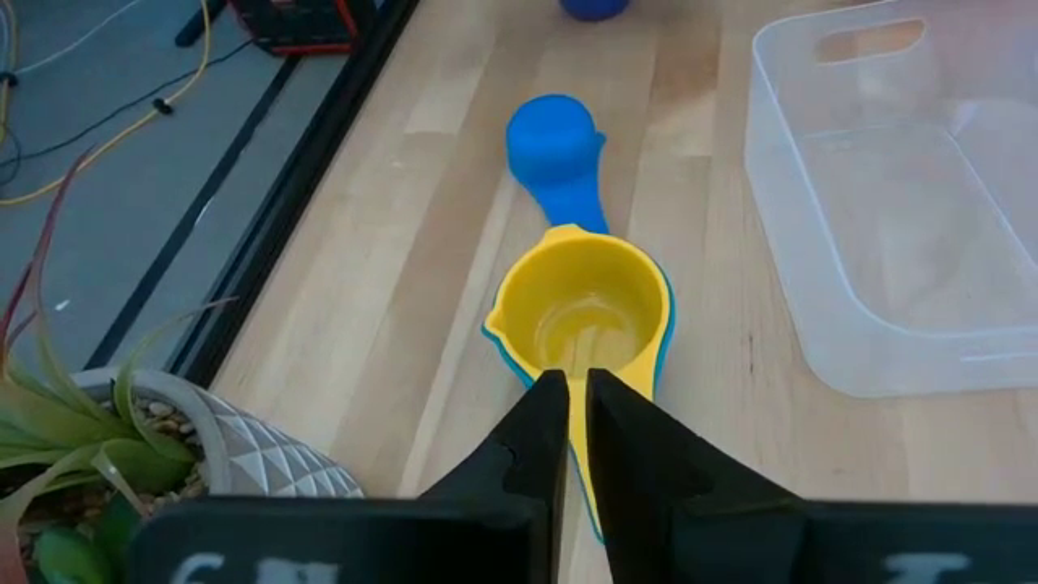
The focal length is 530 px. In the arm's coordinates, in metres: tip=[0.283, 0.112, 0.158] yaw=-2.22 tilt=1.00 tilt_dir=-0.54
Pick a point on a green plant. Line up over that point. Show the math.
Green plant: pixel (88, 443)
Where the gripper would land: (611, 549)
Error right in the image ≈ -0.136 m
Error up in the image ≈ 0.004 m
Image right, in the arm's axes = (cos(yaw), sin(yaw)) = (cos(-2.22), sin(-2.22)) = (-0.605, -0.797)
Image up, in the arm's axes = (-sin(yaw), cos(yaw)) = (0.797, -0.605)
Move = error right * image right + error up * image up = -0.136 * (-0.605, -0.797) + 0.004 * (0.797, -0.605) = (0.085, 0.106) m
New position = tip + move = (0.283, 0.112) + (0.085, 0.106) = (0.368, 0.218) m
Length of the move = sqrt(0.085^2 + 0.106^2) = 0.136 m
Lined up before the move (within 0.02 m)? 0.136 >= 0.02, so no
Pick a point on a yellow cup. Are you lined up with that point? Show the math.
Yellow cup: pixel (581, 315)
Where the gripper would land: (611, 549)
Error right in the image ≈ -0.004 m
Error up in the image ≈ 0.108 m
Image right, in the arm's axes = (cos(yaw), sin(yaw)) = (cos(-2.22), sin(-2.22)) = (-0.605, -0.797)
Image up, in the arm's axes = (-sin(yaw), cos(yaw)) = (0.797, -0.605)
Move = error right * image right + error up * image up = -0.004 * (-0.605, -0.797) + 0.108 * (0.797, -0.605) = (0.088, -0.062) m
New position = tip + move = (0.283, 0.112) + (0.088, -0.062) = (0.371, 0.050) m
Length of the move = sqrt(0.088^2 + (-0.062)^2) = 0.108 m
Lined up (within 0.02 m)? 0.108 >= 0.02, so no
